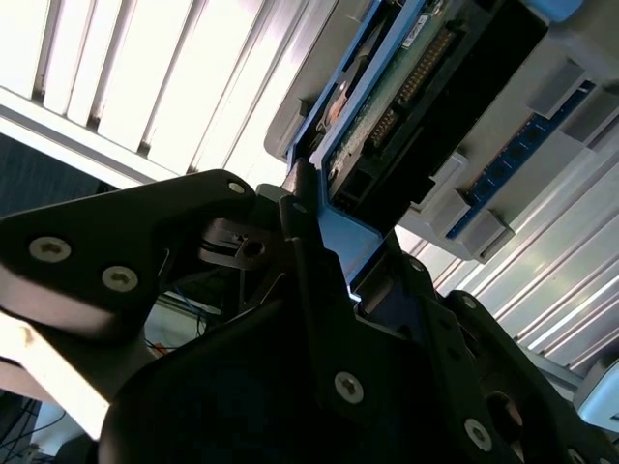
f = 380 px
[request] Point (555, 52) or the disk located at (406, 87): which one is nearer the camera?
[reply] the disk located at (406, 87)
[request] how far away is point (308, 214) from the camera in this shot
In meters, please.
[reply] about 0.116 meters
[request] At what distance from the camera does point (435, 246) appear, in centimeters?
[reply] about 33.4 centimeters
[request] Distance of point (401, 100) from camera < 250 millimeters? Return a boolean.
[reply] true
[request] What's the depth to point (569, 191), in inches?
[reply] about 12.0 inches
